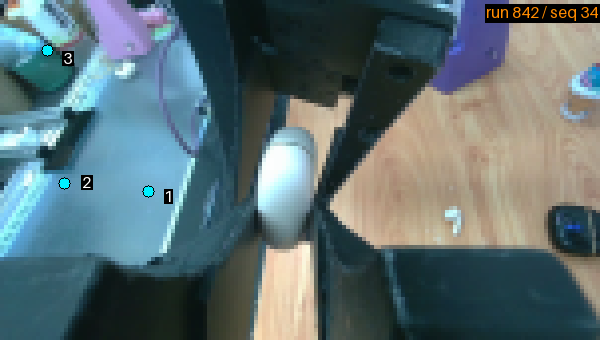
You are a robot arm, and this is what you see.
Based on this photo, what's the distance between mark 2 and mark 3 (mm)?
About 2599 millimeters apart.
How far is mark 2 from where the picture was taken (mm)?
Estimated at 598 millimeters.
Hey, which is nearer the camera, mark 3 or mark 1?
Mark 1.
